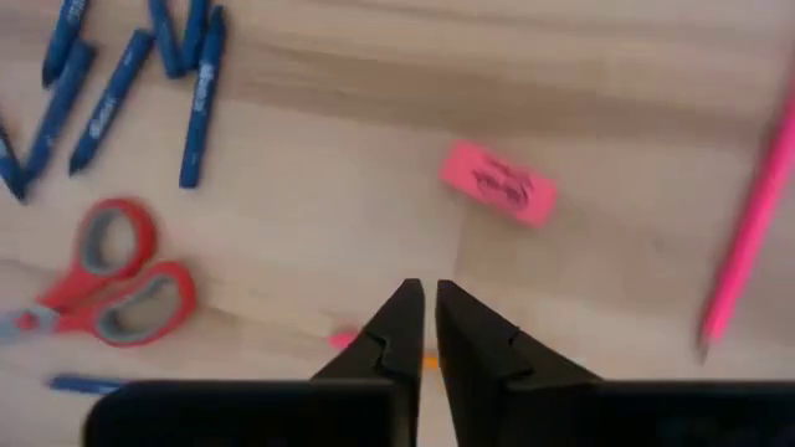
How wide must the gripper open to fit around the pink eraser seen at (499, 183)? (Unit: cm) 1.9 centimeters
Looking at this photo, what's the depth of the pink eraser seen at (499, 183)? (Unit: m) 0.179 meters
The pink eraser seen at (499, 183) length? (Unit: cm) 5.1 centimeters
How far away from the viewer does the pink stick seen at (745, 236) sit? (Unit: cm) 16.5 centimeters
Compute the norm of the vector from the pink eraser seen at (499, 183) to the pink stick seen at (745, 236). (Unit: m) 0.102 meters
